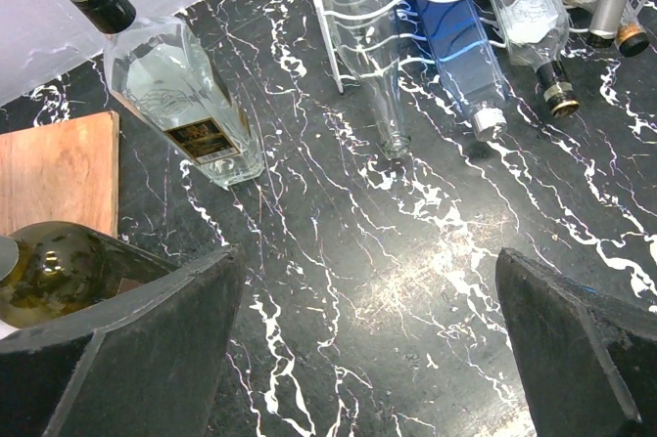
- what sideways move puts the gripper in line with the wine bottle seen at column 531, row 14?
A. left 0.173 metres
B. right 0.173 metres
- B. right 0.173 metres
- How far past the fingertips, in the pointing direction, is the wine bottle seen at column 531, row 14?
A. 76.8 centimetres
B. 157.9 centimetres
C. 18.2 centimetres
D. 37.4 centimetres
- D. 37.4 centimetres
